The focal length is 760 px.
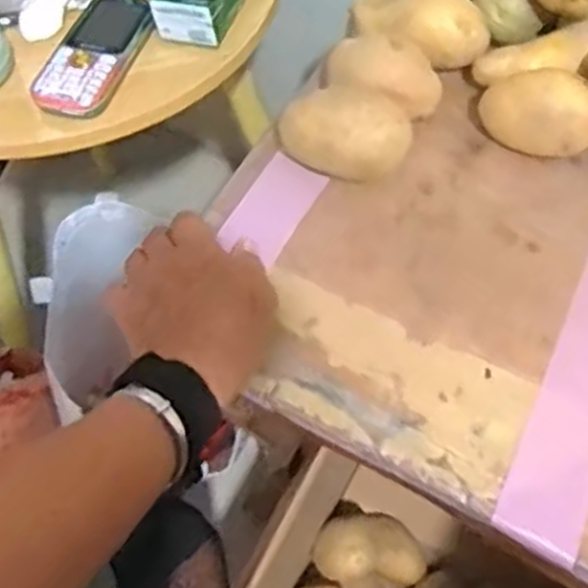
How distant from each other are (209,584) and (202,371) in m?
0.21

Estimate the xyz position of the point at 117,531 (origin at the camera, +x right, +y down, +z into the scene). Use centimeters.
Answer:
(-7.9, 10.5, 36.1)

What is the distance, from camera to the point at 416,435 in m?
0.44

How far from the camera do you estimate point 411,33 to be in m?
0.55

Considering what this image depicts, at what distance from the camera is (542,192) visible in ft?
1.74

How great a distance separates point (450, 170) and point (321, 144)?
4.09 inches

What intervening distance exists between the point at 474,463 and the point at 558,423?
0.06 metres

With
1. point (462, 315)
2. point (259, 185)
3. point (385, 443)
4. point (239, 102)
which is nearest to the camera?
point (385, 443)

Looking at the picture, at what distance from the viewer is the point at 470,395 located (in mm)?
454

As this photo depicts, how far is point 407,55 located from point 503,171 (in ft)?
0.36

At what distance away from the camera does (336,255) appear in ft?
1.65

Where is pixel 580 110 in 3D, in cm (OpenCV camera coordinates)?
(19.5, -12.4, 49.9)

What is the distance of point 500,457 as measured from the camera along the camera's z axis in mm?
436

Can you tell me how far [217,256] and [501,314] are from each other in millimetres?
182

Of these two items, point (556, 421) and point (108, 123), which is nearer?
point (556, 421)

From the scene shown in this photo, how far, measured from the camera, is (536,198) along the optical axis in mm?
528

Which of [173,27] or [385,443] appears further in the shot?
[173,27]

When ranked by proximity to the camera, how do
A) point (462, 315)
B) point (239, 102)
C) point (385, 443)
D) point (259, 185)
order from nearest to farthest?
point (385, 443)
point (462, 315)
point (259, 185)
point (239, 102)

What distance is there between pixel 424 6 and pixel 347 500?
56.6 cm

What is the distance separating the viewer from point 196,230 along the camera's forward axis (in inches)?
18.89

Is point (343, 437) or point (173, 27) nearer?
point (343, 437)

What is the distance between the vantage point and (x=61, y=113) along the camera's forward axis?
53.8 cm

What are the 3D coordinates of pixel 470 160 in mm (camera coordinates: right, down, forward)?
(129, -98, 545)
